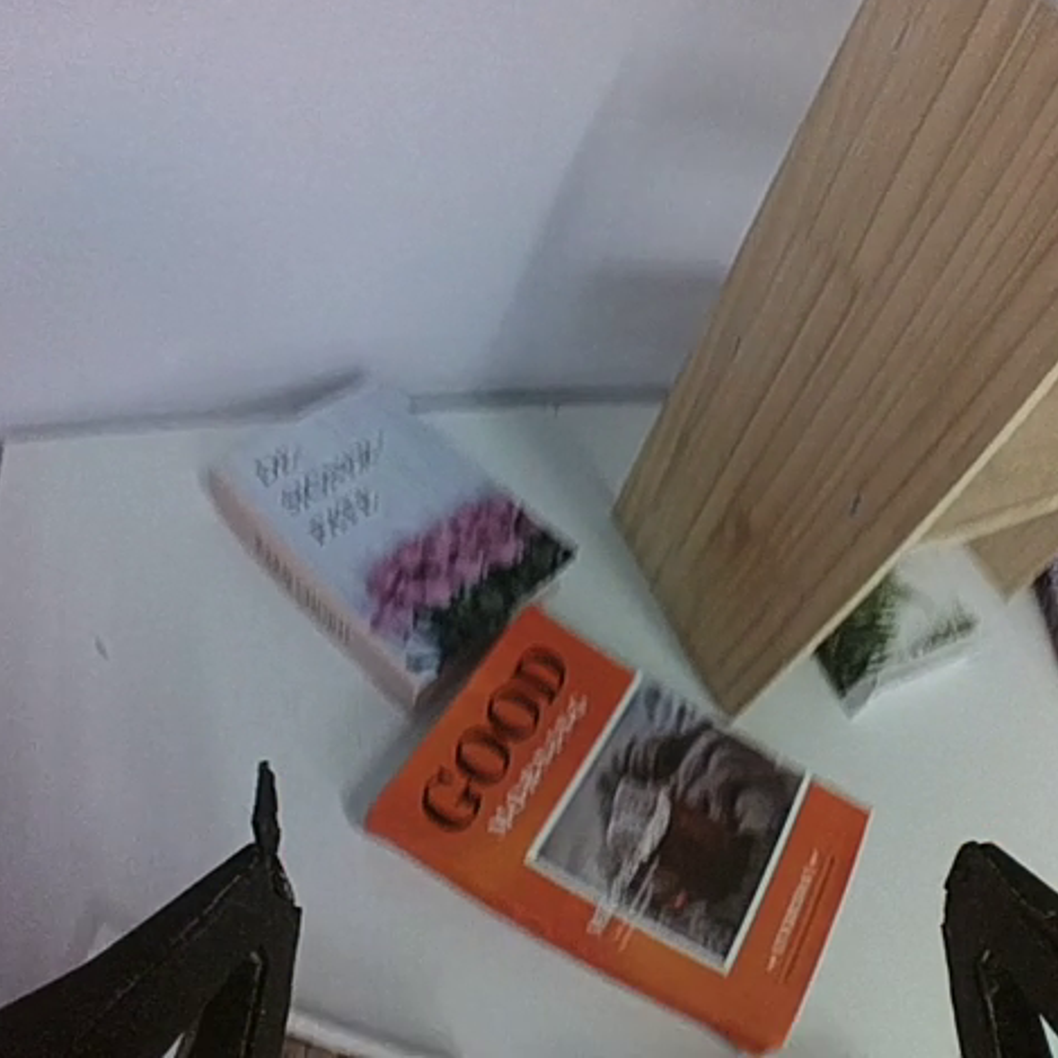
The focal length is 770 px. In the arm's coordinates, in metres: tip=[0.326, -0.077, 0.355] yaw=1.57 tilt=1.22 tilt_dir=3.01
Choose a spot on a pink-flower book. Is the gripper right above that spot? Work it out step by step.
Pink-flower book: at (393, 540)
Where the gripper would land: (407, 1028)
Error right in the image: about -0.054 m
Error up in the image: about 0.294 m
Image right, in the arm's axes = (cos(yaw), sin(yaw)) = (cos(1.57), sin(1.57)) = (0.001, 1.000)
Image up, in the arm's axes = (-sin(yaw), cos(yaw)) = (-1.000, 0.001)
Move = error right * image right + error up * image up = -0.054 * (0.001, 1.000) + 0.294 * (-1.000, 0.001) = (-0.294, -0.054) m
New position = tip + move = (0.326, -0.077) + (-0.294, -0.054) = (0.032, -0.131) m
Distance to move = sqrt((-0.294)^2 + (-0.054)^2) = 0.299 m
Lined up (within 0.02 m)? 0.299 >= 0.02, so no
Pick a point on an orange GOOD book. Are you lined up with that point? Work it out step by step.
Orange GOOD book: at (569, 792)
Where the gripper would land: (407, 1028)
Error right in the image: about 0.076 m
Error up in the image: about 0.144 m
Image right, in the arm's axes = (cos(yaw), sin(yaw)) = (cos(1.57), sin(1.57)) = (0.001, 1.000)
Image up, in the arm's axes = (-sin(yaw), cos(yaw)) = (-1.000, 0.001)
Move = error right * image right + error up * image up = 0.076 * (0.001, 1.000) + 0.144 * (-1.000, 0.001) = (-0.144, 0.076) m
New position = tip + move = (0.326, -0.077) + (-0.144, 0.076) = (0.182, -0.001) m
Distance to move = sqrt((-0.144)^2 + 0.076^2) = 0.163 m
Lined up (within 0.02 m)? 0.163 >= 0.02, so no
